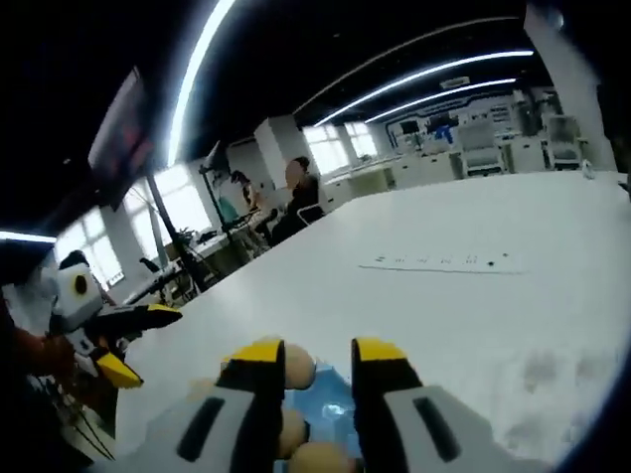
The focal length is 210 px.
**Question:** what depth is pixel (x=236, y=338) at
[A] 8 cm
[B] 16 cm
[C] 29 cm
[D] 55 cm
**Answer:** C

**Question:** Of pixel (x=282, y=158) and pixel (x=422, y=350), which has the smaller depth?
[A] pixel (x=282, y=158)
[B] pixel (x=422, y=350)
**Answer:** B

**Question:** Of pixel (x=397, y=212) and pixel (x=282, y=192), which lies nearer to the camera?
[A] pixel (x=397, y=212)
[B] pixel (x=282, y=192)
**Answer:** A

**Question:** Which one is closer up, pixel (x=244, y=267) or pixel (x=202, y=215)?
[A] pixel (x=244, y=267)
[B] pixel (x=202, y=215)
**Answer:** A

